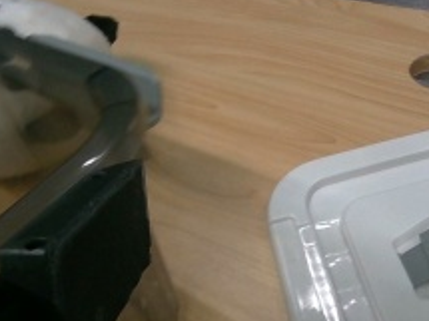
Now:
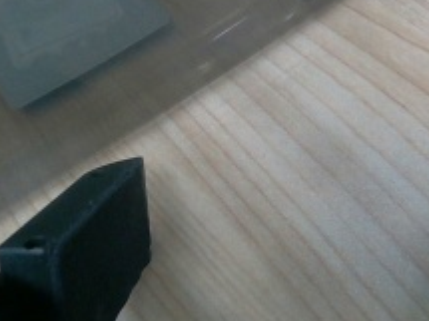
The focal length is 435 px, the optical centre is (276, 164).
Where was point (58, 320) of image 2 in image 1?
on the gripper
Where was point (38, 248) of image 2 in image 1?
on the gripper
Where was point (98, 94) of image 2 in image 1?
out of view
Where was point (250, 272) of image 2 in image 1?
out of view
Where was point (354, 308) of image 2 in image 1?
out of view
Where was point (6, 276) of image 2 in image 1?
on the gripper
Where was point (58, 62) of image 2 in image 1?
out of view
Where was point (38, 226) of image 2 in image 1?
on the gripper
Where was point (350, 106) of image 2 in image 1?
out of view
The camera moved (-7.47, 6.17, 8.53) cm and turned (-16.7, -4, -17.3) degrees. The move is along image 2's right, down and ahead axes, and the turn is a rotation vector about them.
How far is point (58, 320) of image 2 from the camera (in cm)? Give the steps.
Match in image 1: it moves with the camera, so can't triangulate
Estimated depth ~ 6.2 cm
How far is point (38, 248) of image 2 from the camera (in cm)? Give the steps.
Match in image 1: it moves with the camera, so can't triangulate
Estimated depth ~ 6.0 cm
